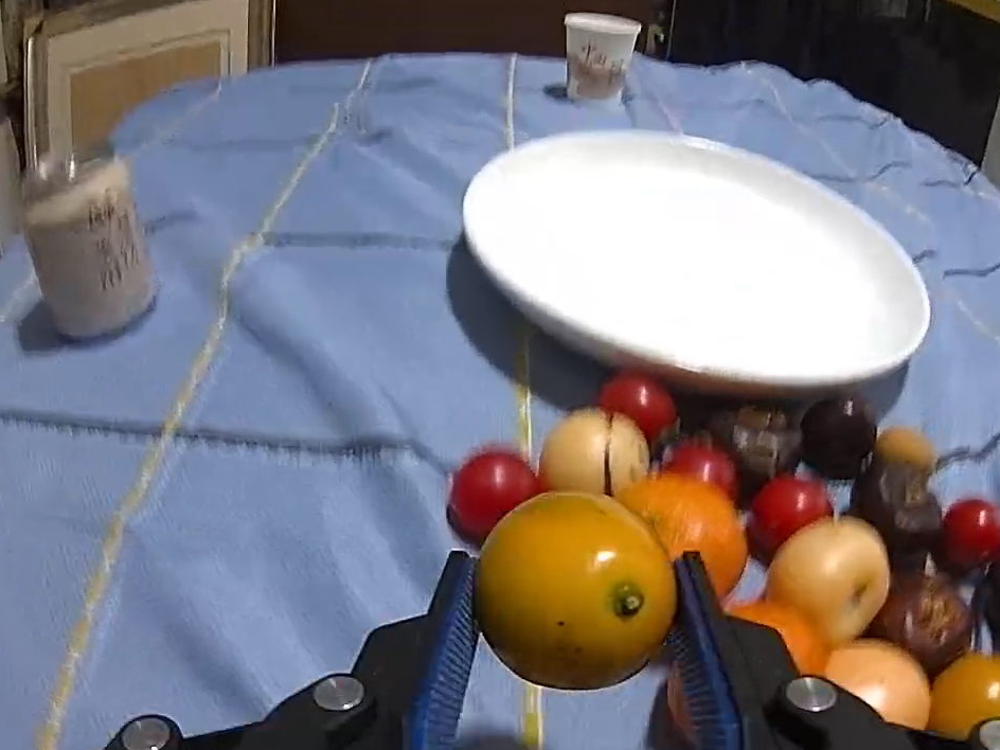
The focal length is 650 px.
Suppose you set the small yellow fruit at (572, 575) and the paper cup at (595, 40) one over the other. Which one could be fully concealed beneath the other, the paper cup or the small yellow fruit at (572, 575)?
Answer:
the small yellow fruit
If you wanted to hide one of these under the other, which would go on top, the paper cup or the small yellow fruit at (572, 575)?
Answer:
the paper cup
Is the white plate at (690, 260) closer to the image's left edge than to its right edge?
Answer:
no
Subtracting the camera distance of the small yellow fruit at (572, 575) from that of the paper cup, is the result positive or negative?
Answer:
positive
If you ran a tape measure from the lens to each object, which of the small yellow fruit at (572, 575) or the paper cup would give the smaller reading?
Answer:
the small yellow fruit
